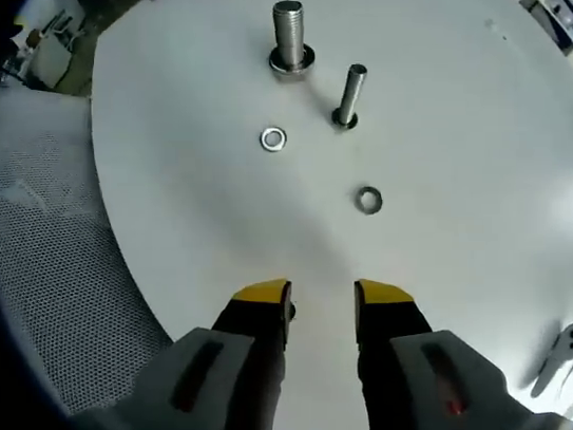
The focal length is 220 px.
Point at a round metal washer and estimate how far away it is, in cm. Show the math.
Pixel: (373, 208)
Edges: (358, 190), (378, 209)
Span in the image = sqrt((378 - 358)^2 + (209 - 190)^2) = 28 px
True span ≈ 1.9 cm
Depth = focal length * true span / span in the image = 220 * 1.9 / 28 = 14.9 cm
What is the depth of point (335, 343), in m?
0.124
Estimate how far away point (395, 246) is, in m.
0.141
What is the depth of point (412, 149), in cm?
15.8
